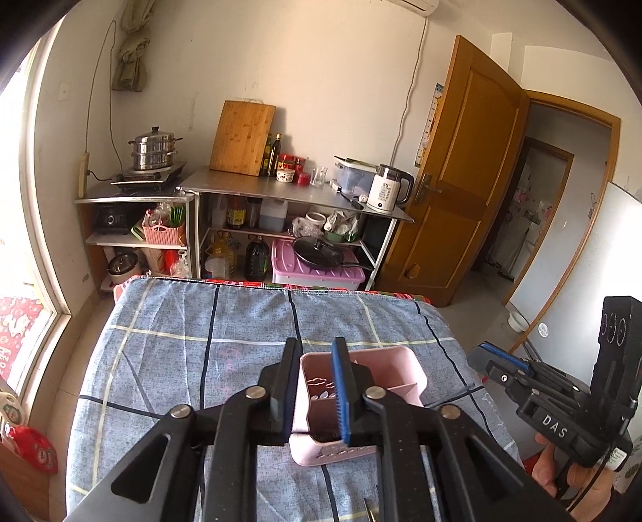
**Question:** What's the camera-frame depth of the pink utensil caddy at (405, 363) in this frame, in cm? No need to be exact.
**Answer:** Around 30 cm.

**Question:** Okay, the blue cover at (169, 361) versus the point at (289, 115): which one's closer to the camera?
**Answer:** That's the blue cover at (169, 361).

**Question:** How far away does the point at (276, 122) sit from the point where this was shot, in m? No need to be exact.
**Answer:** Depth: 1.23 m.

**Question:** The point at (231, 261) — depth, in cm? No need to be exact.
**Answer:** It's roughly 150 cm from the lens.

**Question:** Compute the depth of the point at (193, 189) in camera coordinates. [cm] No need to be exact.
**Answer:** I'd estimate 94 cm.

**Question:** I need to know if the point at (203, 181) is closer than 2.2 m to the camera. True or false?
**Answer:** true

